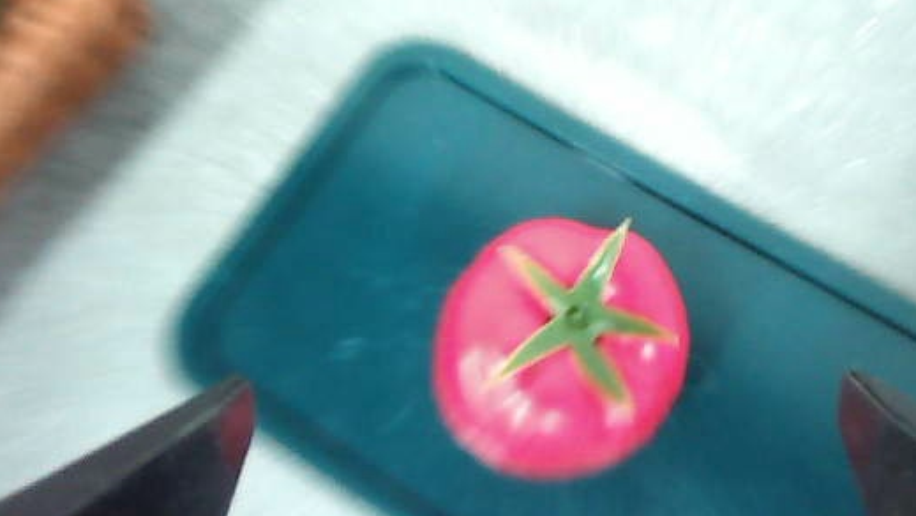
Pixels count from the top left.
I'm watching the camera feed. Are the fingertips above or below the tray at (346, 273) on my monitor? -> below
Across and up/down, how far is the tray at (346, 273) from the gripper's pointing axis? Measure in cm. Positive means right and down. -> -7.5, 5.9
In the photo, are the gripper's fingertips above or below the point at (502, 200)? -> below
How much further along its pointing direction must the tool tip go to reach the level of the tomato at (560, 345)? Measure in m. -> 0.089
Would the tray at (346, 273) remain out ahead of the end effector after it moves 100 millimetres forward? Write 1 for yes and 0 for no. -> 1
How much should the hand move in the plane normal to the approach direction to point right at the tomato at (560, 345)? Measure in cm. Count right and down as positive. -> 0.3, 4.4
